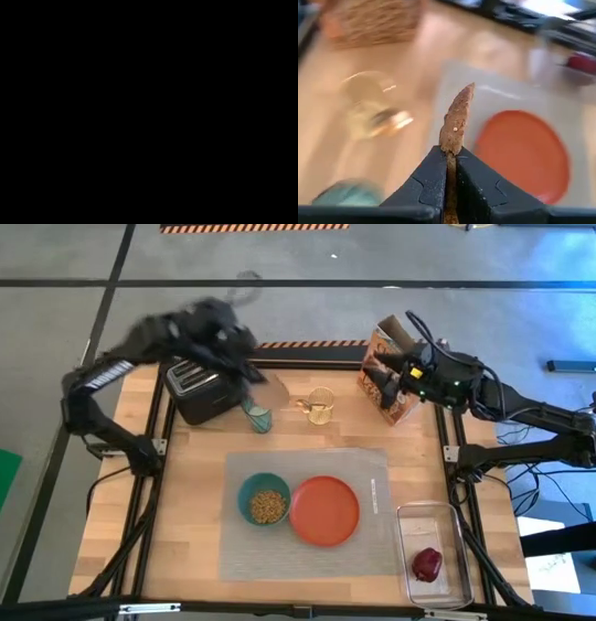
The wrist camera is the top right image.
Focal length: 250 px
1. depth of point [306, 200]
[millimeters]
It's 384 mm away.
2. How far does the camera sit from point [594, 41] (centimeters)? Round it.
About 72 cm from the camera.
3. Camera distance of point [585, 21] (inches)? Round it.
The depth is 28 in.
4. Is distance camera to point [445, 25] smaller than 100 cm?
yes
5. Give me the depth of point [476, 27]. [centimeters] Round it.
I'd estimate 66 cm.
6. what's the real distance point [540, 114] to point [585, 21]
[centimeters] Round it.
That's roughly 31 cm.
